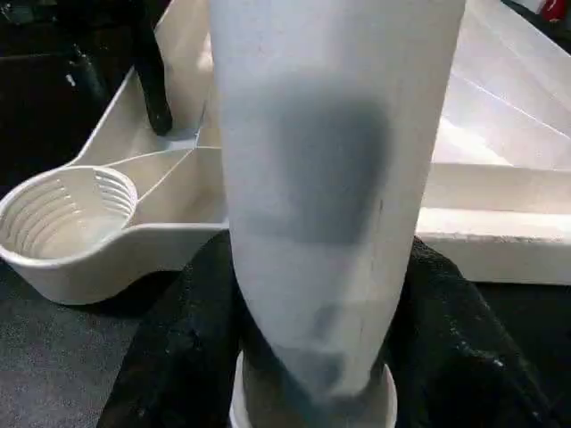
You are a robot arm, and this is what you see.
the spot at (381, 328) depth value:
7 cm
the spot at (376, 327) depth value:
7 cm
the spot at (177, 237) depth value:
16 cm
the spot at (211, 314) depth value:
6 cm
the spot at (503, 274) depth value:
19 cm
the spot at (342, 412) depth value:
8 cm
